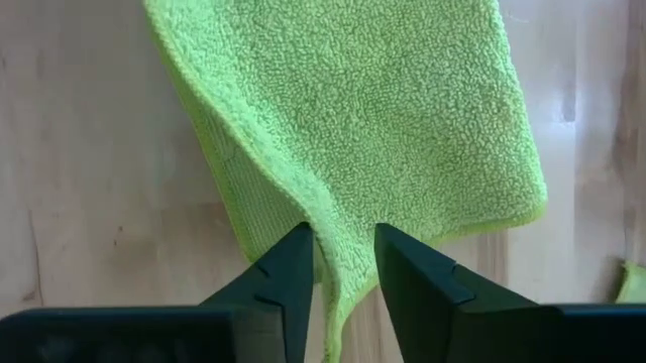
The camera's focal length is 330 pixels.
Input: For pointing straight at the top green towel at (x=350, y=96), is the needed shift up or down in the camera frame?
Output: Up.
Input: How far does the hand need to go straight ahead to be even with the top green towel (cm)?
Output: 4.9 cm.
